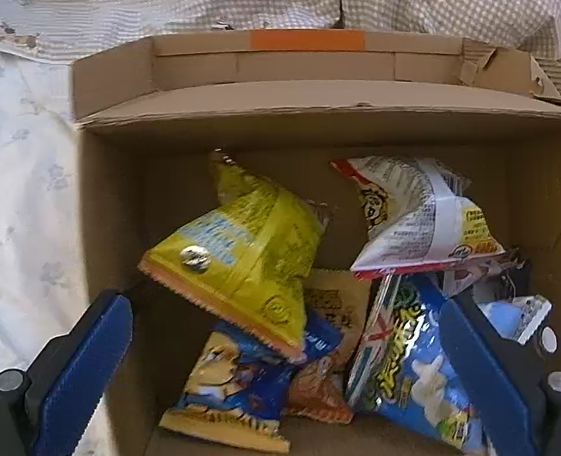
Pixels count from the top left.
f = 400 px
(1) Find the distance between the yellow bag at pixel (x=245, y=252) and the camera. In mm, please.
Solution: 193 mm
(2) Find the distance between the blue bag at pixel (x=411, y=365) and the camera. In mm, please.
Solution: 198 mm
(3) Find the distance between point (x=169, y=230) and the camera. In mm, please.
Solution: 260 mm
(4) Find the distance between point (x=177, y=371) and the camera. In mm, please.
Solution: 255 mm
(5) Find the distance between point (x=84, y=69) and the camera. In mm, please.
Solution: 165 mm
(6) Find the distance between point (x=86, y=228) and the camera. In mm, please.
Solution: 161 mm
